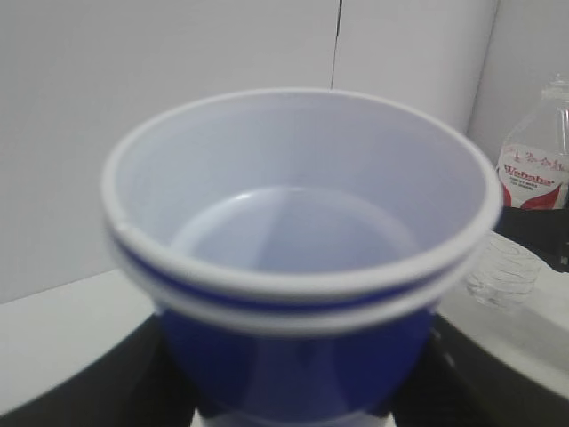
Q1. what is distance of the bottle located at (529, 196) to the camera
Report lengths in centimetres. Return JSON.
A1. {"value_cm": 36.3}

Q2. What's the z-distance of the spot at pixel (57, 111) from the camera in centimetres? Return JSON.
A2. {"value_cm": 36.7}

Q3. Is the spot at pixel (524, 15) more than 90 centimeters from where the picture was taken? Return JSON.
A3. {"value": false}

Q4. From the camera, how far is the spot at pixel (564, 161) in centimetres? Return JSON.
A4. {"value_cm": 34.0}

